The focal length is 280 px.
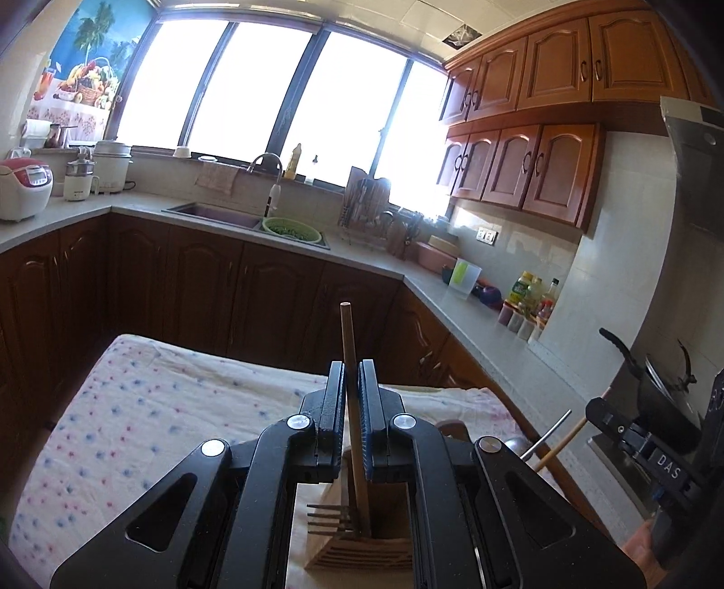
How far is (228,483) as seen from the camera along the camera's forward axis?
5.8cm

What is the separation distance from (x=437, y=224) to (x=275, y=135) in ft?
4.12

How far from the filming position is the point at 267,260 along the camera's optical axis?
1153mm

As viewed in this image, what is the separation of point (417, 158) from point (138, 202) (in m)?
1.80

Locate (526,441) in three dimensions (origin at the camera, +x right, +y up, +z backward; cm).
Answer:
(38.2, -30.7, -44.9)

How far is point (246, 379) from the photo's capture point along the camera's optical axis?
40.8 centimetres

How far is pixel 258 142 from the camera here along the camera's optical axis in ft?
5.21

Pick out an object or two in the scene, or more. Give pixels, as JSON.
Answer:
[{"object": "wooden holder", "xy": [362, 548]}, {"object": "fork", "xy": [333, 521]}]

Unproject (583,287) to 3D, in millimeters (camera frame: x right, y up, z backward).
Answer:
(769, 31, -670)

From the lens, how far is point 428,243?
1693 mm

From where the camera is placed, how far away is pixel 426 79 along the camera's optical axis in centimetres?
155.5

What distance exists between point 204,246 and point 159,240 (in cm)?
23.2

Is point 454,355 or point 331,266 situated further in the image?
point 331,266

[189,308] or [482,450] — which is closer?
[482,450]

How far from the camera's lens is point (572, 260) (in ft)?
3.03

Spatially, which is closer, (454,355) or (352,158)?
(454,355)

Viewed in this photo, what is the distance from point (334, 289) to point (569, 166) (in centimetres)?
113.5

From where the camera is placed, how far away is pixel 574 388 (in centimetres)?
62.0
